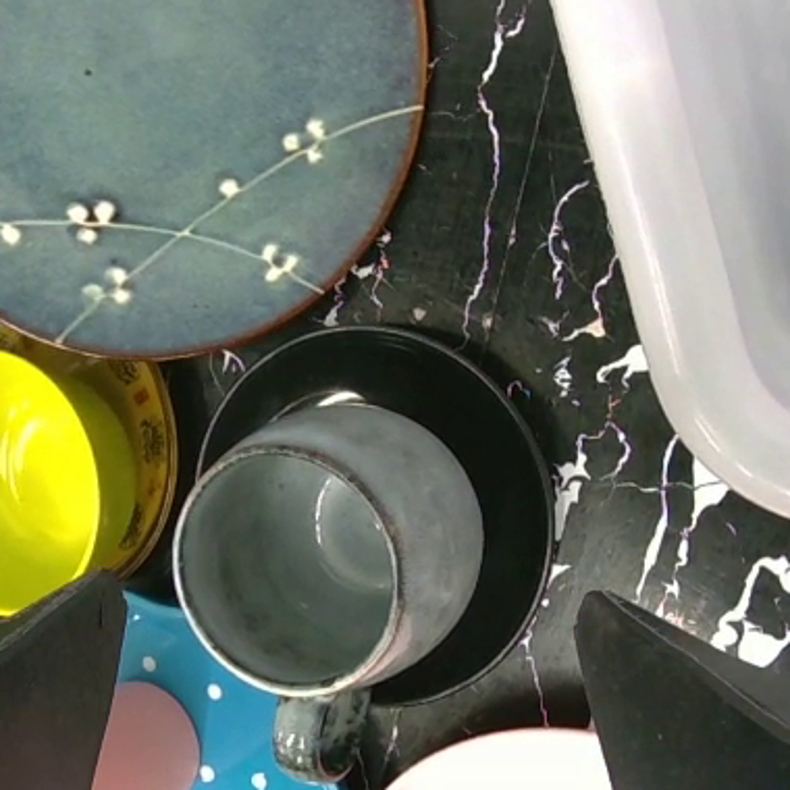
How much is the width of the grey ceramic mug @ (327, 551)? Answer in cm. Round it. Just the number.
9
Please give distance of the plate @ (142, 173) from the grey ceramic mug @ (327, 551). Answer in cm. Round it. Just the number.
16
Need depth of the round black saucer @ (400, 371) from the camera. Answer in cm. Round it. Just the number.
30
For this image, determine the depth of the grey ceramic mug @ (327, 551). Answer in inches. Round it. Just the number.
13
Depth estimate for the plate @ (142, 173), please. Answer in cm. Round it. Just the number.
30
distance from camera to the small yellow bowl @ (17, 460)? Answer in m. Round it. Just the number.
0.39
